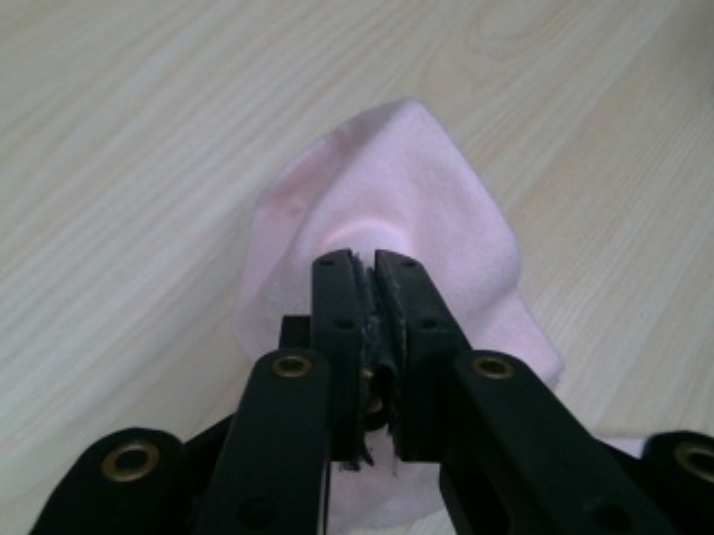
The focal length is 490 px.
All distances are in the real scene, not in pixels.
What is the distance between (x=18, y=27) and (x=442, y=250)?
21.7 centimetres

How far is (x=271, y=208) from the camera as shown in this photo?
18.8 cm

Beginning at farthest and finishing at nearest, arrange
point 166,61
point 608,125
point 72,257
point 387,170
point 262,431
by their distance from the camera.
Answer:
point 608,125
point 166,61
point 72,257
point 387,170
point 262,431

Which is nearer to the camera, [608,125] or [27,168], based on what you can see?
[27,168]

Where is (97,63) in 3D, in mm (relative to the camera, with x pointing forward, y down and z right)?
(212, -94, -119)

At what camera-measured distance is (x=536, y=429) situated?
0.202 ft

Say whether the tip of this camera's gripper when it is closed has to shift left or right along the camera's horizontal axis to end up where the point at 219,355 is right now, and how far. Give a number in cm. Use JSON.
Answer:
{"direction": "left", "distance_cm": 5.4}

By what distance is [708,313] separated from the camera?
23.2 cm

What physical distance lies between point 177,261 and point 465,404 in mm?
151

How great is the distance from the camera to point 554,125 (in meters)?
0.251

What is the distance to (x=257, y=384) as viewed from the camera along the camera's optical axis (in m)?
0.066

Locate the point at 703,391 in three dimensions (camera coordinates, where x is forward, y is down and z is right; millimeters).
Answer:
(218, 53, 148)

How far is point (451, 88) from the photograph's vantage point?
247 millimetres

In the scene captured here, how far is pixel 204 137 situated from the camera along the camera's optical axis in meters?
0.211

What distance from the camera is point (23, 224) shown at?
18.3cm

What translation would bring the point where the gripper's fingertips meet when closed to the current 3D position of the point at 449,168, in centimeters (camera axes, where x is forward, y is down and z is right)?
(5.1, -4.1, 3.0)

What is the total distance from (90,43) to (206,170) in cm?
8.6

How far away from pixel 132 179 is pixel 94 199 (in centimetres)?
1.7

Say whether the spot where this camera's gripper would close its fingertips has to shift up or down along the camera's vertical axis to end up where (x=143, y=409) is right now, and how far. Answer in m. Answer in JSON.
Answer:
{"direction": "down", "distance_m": 0.044}

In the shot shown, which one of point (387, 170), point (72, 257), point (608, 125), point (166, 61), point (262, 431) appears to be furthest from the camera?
point (608, 125)

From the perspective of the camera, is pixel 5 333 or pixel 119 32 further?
pixel 119 32

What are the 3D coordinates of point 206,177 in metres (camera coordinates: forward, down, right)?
(0.205, -0.039, -0.065)

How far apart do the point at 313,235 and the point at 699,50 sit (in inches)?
11.02

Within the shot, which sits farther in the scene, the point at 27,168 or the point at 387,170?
the point at 27,168

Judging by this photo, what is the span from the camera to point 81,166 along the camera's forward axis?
0.641 feet

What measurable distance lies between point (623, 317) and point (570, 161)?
7.9cm

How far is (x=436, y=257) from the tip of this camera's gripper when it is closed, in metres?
0.051
